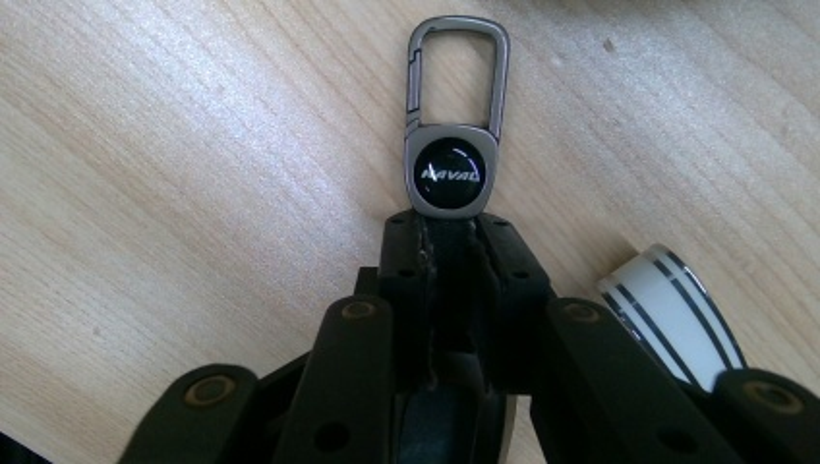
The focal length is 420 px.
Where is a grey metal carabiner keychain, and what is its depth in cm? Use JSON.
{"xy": [451, 149], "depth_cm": 8.0}
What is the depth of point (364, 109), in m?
0.098
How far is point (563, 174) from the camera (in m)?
0.102
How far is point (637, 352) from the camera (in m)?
0.060
